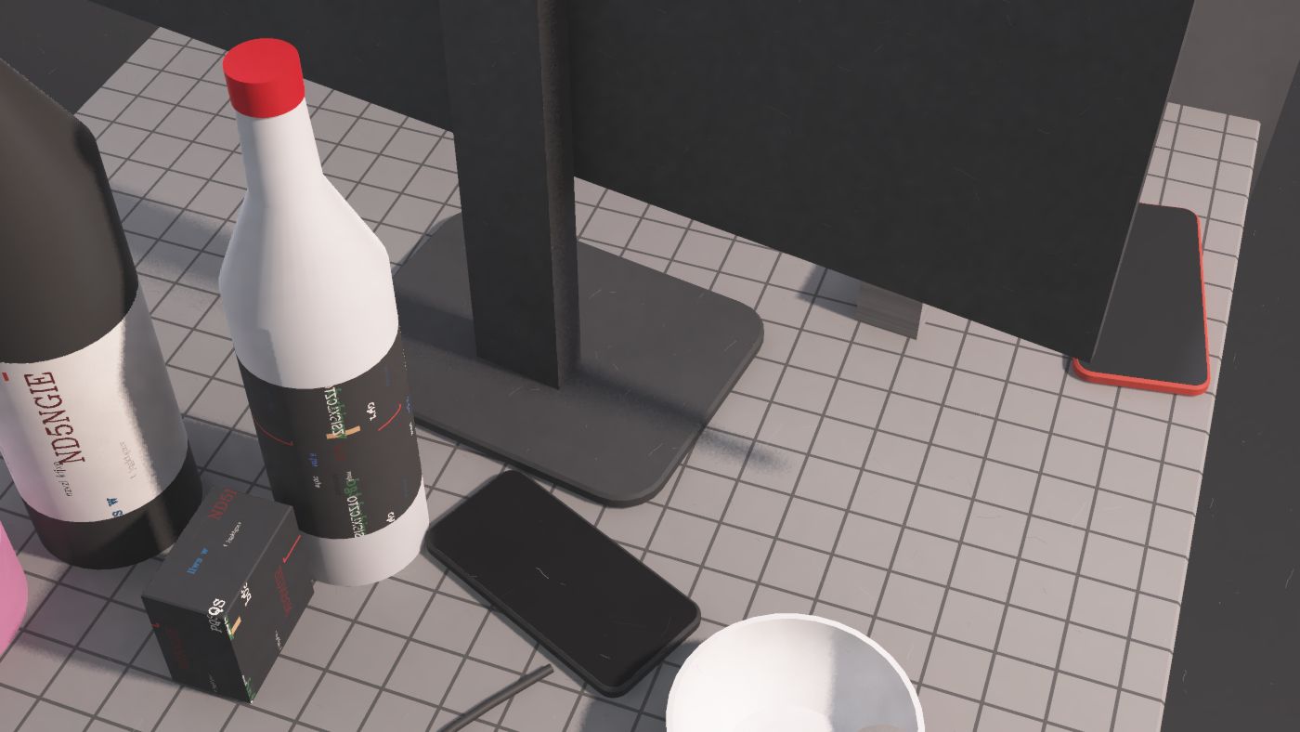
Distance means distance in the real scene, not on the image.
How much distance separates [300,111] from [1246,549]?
155.0 cm

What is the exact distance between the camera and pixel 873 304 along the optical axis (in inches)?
37.69

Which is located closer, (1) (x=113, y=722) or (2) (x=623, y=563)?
(1) (x=113, y=722)

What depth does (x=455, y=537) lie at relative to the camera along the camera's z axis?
0.850m

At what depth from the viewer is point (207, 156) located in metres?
1.077

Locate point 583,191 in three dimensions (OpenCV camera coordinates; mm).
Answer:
(-43, -113, 1054)

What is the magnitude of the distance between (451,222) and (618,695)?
355 mm

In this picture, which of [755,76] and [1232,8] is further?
[1232,8]

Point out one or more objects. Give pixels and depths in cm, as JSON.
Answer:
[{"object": "monitor", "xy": [745, 139], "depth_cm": 76.2}]

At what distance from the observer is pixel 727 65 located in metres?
0.738

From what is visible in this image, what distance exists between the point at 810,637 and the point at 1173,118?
52.5 centimetres

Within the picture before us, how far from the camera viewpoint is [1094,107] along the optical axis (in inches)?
25.84

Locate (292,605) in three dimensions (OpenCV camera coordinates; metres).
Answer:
(-0.178, 0.119, 0.811)

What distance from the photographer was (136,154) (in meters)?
1.078

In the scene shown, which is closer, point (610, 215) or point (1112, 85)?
point (1112, 85)

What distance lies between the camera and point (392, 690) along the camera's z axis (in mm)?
796

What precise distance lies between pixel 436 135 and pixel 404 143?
2.3 cm

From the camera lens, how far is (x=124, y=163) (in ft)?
3.519
